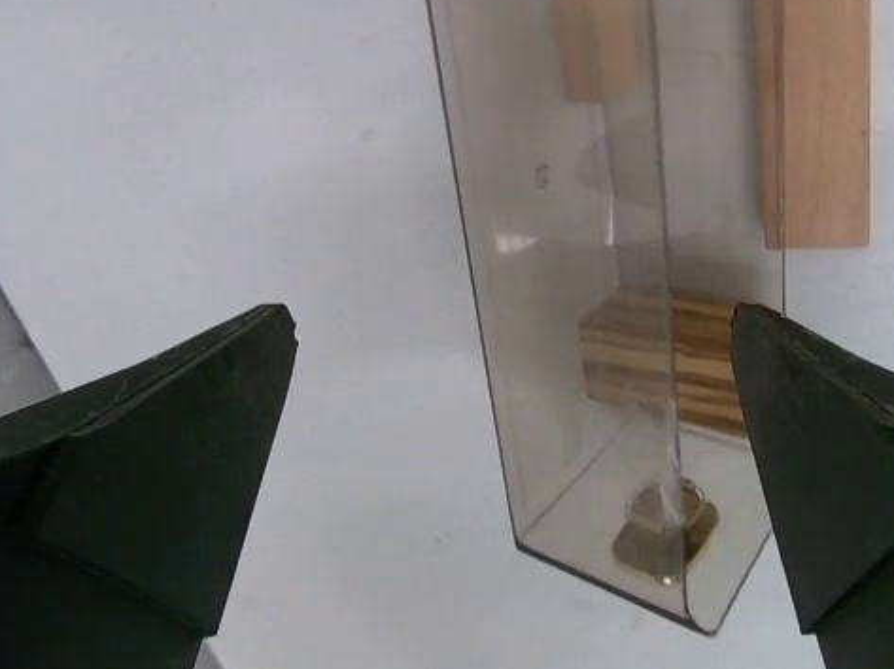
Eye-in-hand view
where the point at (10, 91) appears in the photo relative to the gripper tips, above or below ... above
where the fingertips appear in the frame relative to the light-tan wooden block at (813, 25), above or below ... below
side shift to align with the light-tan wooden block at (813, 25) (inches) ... right by 3
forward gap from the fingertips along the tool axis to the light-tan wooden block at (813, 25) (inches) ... 4
